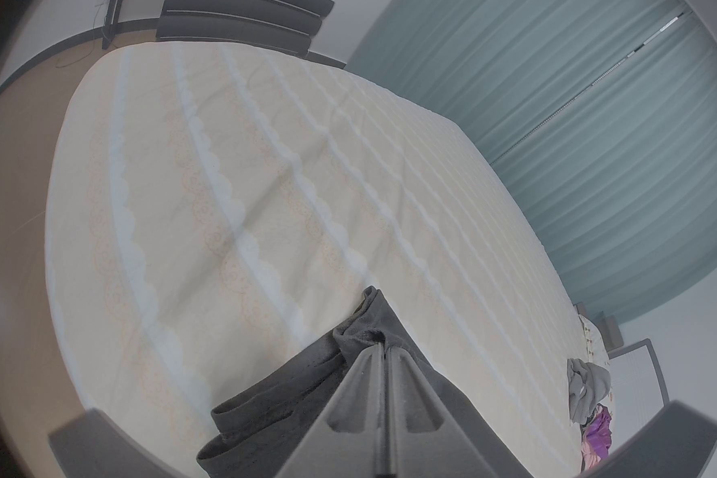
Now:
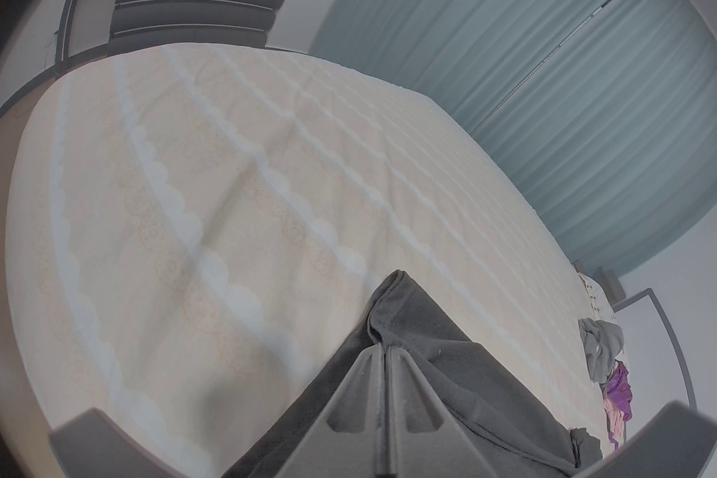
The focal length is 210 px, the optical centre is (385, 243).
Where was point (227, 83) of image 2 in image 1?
[274, 91]
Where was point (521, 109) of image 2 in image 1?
[544, 145]
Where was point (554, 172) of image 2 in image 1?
[569, 210]
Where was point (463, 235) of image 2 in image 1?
[460, 258]
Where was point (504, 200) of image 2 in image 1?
[511, 232]
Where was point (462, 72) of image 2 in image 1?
[492, 103]
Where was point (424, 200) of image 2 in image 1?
[429, 221]
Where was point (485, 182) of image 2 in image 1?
[494, 212]
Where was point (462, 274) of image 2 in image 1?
[451, 291]
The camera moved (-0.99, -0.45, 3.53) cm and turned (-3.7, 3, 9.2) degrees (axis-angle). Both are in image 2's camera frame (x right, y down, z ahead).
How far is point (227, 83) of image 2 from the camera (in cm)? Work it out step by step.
Match in image 1: (274, 91)
Lens distortion: too large to triangulate
Depth by eye ≈ 18.0 cm
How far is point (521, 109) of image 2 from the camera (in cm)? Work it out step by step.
Match in image 1: (544, 145)
Lens distortion: too large to triangulate
Depth by eye ≈ 104.2 cm
